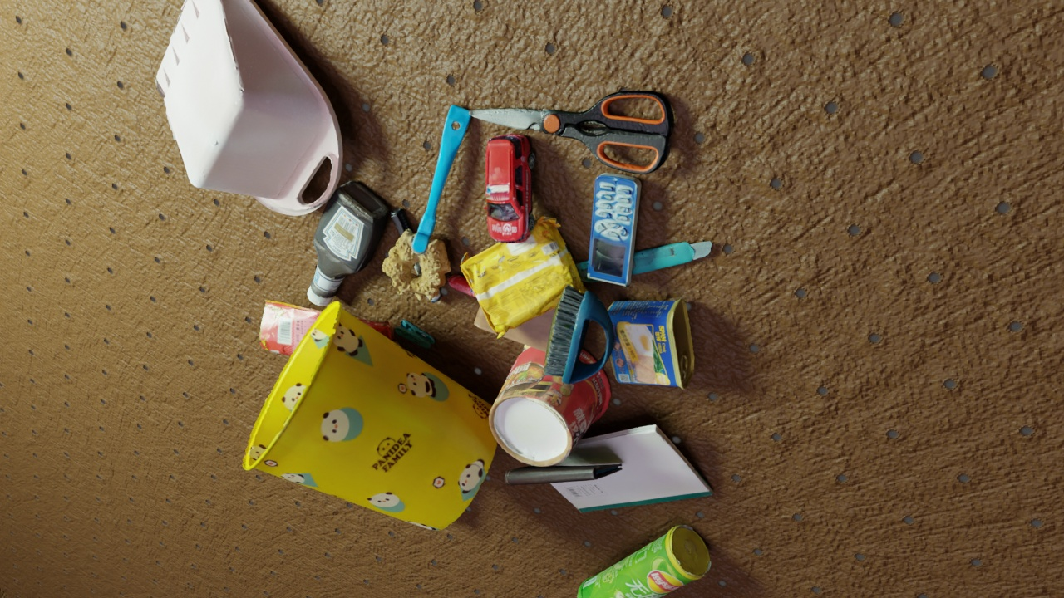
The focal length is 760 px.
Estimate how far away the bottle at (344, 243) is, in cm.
100.3
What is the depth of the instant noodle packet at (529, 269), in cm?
88.4
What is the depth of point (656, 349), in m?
0.848
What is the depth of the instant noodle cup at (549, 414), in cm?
95.1
